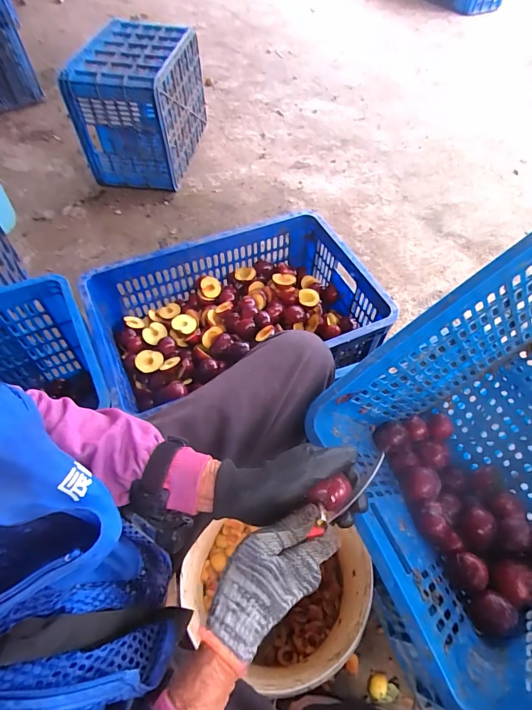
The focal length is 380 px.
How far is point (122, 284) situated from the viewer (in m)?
0.827

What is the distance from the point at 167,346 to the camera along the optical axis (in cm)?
81.2

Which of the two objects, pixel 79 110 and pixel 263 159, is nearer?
pixel 79 110

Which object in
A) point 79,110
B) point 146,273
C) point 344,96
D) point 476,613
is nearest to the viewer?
point 476,613

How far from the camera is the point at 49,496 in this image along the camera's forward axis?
0.291 m

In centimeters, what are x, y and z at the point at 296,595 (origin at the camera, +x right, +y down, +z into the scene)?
(2.5, 19.6, 30.6)

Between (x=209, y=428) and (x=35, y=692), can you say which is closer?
(x=35, y=692)

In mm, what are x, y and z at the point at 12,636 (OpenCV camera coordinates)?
(-173, 192, 264)

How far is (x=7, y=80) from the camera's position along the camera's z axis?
176.6cm

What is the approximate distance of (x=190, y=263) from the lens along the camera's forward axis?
2.833 feet

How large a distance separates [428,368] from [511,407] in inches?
8.07

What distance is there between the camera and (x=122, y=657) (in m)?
0.298

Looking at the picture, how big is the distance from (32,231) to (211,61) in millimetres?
1523

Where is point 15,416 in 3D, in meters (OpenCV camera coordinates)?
(-0.183, 0.046, 0.287)

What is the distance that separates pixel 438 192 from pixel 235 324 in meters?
1.106

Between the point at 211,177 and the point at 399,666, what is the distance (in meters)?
1.583

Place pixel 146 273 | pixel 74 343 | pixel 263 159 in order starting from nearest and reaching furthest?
pixel 146 273, pixel 74 343, pixel 263 159

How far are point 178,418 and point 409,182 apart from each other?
142.9cm

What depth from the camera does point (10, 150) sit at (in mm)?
1655

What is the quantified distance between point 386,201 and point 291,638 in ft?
4.500

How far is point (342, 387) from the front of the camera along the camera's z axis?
19.56 inches

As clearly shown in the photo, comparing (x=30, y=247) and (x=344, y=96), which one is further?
(x=344, y=96)

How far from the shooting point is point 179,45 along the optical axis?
1353 mm
